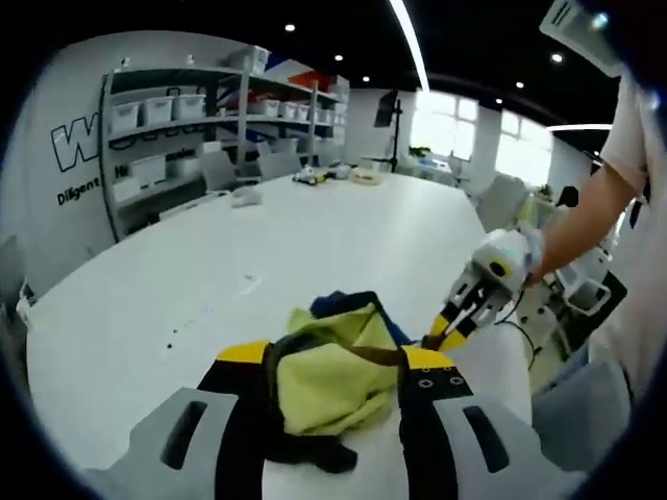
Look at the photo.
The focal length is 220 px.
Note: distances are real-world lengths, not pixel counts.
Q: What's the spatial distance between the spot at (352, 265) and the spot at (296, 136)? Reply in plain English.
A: Going straight from the spot at (352, 265) to the spot at (296, 136) covers 383.1 centimeters.
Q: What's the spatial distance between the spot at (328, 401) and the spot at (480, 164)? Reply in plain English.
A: Going straight from the spot at (328, 401) to the spot at (480, 164) covers 617.1 centimeters.
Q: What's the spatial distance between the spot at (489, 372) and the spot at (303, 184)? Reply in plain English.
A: Going straight from the spot at (489, 372) to the spot at (303, 184) covers 116.2 centimeters.
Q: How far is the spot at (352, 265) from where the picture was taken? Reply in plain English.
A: Along the camera's viewing axis, the spot at (352, 265) is 51.9 centimeters out.
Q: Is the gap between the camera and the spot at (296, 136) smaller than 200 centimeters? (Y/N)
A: N
